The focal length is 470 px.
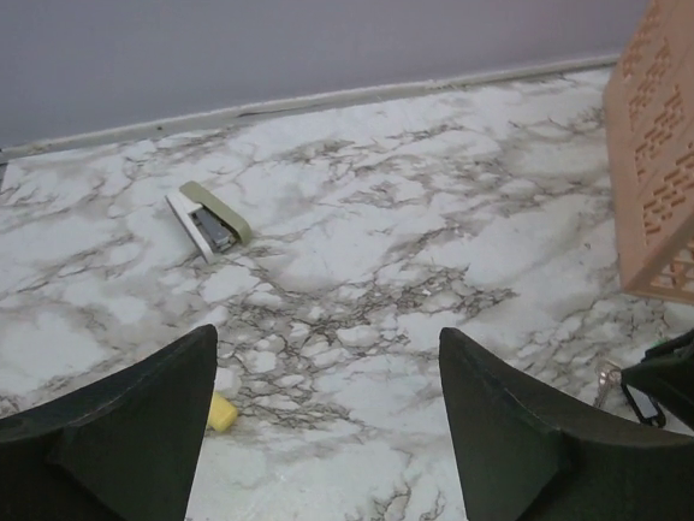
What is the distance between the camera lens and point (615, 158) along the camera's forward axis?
1.799 ft

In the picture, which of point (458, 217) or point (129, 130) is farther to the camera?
point (129, 130)

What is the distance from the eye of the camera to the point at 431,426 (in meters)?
0.394

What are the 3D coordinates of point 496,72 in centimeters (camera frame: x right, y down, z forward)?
(21.2, -26.7, 67.6)

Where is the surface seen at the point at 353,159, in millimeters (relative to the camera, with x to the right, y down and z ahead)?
(8, -124, 584)

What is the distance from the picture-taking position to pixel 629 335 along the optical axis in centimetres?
43.7

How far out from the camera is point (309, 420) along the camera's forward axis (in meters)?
0.400

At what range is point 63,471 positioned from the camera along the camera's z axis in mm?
68

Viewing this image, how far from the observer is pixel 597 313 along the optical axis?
1.480ft

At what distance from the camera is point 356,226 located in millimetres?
522

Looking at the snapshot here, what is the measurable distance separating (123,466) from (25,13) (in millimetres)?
608

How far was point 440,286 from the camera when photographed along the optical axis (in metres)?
0.474

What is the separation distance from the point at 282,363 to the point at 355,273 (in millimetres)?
120

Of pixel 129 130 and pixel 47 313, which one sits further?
pixel 129 130

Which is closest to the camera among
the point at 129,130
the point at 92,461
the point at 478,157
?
the point at 92,461

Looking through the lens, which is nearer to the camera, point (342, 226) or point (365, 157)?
point (342, 226)

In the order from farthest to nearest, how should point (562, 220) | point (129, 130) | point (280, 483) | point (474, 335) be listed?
point (129, 130) → point (562, 220) → point (474, 335) → point (280, 483)

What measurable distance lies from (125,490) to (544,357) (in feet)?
1.342

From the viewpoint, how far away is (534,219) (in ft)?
1.708

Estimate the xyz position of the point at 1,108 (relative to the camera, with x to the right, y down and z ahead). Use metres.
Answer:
(-0.432, -0.189, 0.592)

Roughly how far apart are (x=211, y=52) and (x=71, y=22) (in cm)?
15.1

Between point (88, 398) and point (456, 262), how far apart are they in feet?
1.426

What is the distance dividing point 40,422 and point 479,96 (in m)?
0.666
